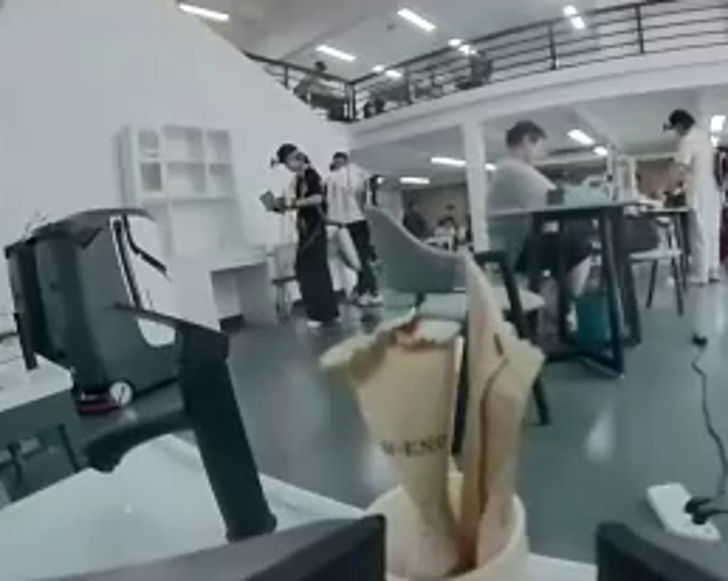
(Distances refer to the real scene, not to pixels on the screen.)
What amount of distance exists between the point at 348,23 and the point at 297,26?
1.249 metres

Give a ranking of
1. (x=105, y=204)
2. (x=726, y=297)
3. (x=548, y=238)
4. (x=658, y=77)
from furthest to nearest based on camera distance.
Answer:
(x=658, y=77) → (x=105, y=204) → (x=726, y=297) → (x=548, y=238)

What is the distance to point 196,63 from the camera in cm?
406.5

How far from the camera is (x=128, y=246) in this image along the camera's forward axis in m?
2.504

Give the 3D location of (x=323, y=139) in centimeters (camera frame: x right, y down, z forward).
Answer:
(-54.9, -184.9, 526.7)

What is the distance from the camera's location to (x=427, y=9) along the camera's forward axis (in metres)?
6.758

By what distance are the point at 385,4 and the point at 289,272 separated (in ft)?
18.285

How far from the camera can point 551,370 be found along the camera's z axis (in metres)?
1.800

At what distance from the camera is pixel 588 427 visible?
1.250m

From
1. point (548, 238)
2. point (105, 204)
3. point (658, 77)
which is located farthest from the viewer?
point (658, 77)

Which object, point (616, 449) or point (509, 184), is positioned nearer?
point (616, 449)

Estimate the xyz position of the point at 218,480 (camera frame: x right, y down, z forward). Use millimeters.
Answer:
(-122, 148, 330)

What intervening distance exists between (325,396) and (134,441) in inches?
75.10

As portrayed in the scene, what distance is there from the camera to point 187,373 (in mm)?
323

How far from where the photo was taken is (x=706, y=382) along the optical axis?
1311 millimetres

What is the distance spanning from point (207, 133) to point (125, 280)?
2.160 meters

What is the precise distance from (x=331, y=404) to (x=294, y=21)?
8.597 meters

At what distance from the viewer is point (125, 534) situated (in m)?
0.399

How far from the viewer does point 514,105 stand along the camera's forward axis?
5594 millimetres

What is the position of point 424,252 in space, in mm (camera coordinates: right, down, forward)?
(172, -111, 1224)

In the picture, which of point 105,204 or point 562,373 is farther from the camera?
point 105,204

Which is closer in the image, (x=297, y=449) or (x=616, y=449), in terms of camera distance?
(x=616, y=449)

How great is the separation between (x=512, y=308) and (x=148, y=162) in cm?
355.9
